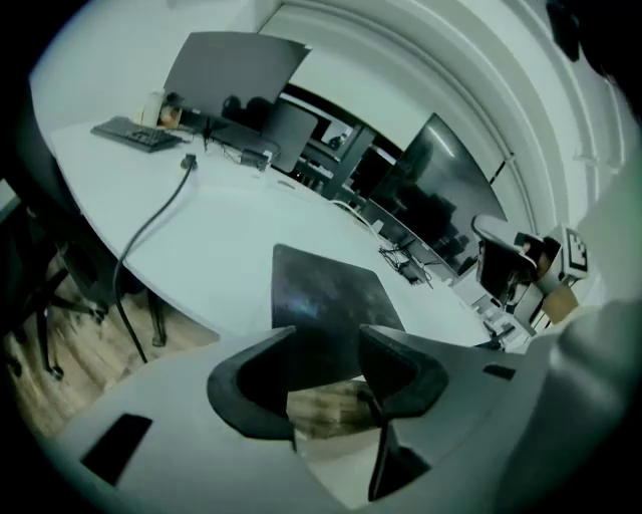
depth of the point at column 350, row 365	160 mm
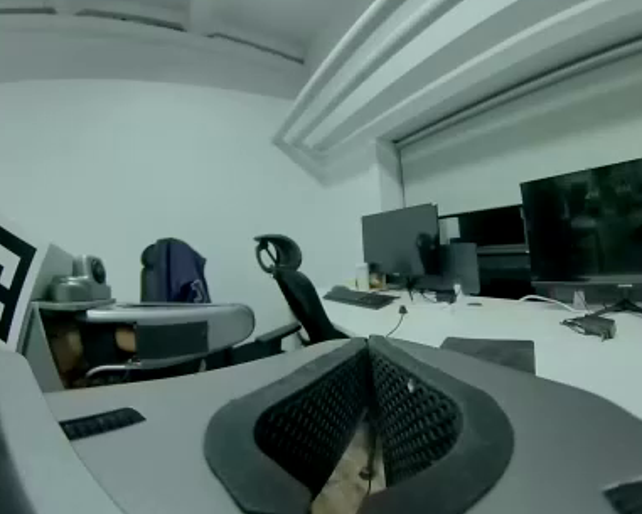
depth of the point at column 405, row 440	83 mm
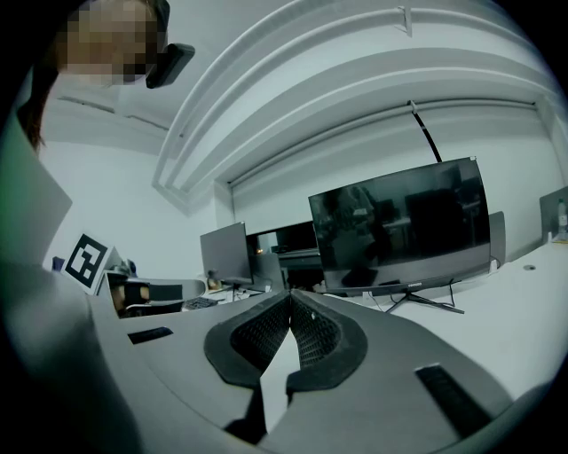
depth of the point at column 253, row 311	71 mm
